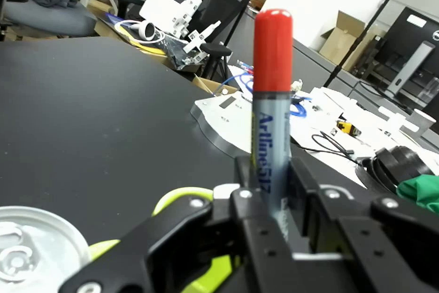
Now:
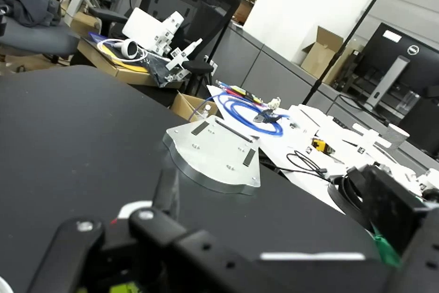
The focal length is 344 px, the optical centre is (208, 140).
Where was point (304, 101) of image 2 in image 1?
[325, 86]
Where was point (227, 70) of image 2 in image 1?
[242, 56]
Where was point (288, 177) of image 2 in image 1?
[315, 156]
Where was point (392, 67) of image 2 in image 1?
[416, 53]
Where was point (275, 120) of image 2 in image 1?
[298, 102]
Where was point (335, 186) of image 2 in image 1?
[364, 168]
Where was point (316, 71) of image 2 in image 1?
[336, 57]
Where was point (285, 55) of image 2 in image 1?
[303, 41]
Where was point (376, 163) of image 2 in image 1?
[403, 147]
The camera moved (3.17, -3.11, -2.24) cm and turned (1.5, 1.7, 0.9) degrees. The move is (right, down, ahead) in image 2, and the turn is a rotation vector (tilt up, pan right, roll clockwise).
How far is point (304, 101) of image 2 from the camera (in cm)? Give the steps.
Same point in image 1: (325, 86)
Lens distortion: small
Without the rotation = (325, 86) rotated by (-1.5, -1.7, -0.9) degrees = (313, 94)
Parallax in x = 313 − 304 = 9 px, too small to triangulate
Depth by eye ≈ 238.0 cm
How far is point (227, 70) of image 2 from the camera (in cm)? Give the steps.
Same point in image 1: (242, 56)
Lens distortion: small
Without the rotation = (242, 56) rotated by (-1.5, -1.7, -0.9) degrees = (230, 65)
Parallax in y = 65 − 70 = -5 px, too small to triangulate
Depth by eye ≈ 313.3 cm
